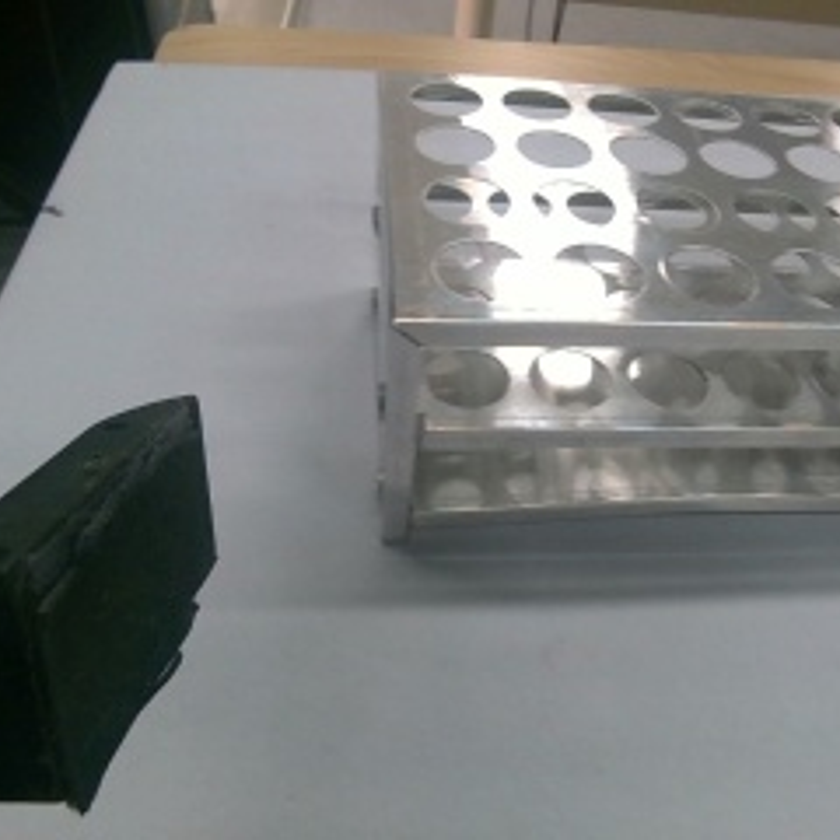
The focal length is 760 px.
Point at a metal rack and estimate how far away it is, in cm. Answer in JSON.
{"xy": [694, 271], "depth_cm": 15.5}
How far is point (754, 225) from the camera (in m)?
0.167
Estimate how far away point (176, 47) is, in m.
0.411
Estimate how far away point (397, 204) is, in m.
0.160
